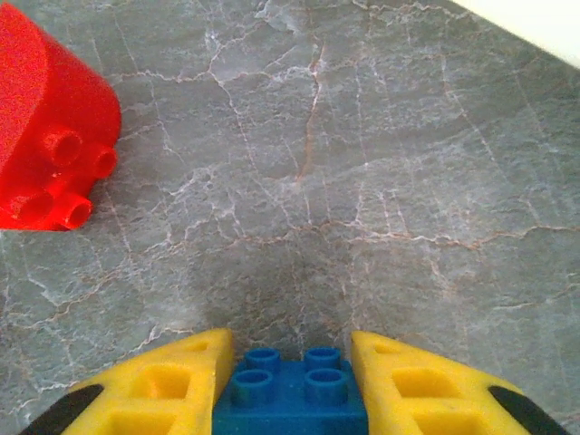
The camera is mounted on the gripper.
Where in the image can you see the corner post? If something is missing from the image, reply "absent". absent
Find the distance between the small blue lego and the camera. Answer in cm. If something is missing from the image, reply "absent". 7.7cm.
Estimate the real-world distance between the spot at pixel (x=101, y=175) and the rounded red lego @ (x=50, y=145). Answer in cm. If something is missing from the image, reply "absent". 2.1cm.
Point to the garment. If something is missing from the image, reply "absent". absent
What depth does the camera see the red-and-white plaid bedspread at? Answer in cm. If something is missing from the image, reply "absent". absent
